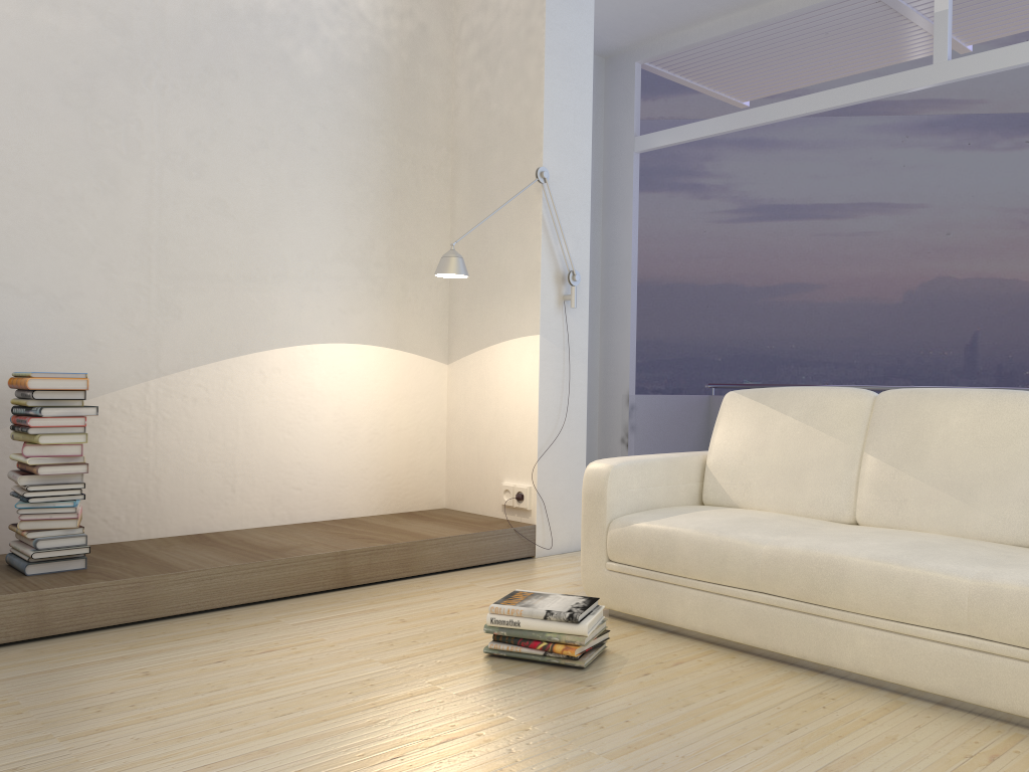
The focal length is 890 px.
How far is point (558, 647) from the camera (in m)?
2.79
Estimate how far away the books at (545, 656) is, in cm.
281.6
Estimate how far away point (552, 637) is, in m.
2.80
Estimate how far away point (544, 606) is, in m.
2.81
